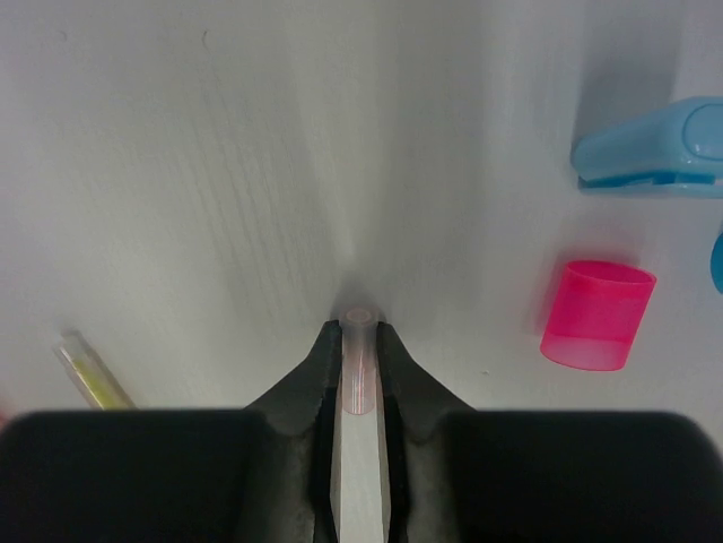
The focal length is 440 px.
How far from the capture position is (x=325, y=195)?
0.131 metres

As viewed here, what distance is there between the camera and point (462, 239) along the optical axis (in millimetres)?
135

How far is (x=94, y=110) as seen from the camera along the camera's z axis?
12.2 cm

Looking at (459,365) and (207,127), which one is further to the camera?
(459,365)

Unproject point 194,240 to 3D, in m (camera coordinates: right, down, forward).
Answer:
(-0.054, -0.011, 0.139)

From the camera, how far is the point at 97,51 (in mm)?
115

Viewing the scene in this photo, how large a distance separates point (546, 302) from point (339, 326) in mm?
68

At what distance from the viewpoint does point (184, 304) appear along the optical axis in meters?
0.150

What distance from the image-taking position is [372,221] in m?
0.134

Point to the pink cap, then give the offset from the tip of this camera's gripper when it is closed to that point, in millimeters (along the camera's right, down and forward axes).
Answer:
[597, 313], offset (70, -8, -20)

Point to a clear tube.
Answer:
(359, 379)

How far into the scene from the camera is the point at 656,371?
0.507 feet

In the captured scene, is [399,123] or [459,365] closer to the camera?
[399,123]

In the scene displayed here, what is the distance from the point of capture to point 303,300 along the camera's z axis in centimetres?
14.7

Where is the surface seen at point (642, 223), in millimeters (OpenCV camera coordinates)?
(82, -16, 131)

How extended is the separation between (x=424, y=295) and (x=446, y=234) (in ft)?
0.072

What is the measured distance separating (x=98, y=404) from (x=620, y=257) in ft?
0.624

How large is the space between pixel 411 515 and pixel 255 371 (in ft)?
0.364

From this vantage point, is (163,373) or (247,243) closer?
(247,243)
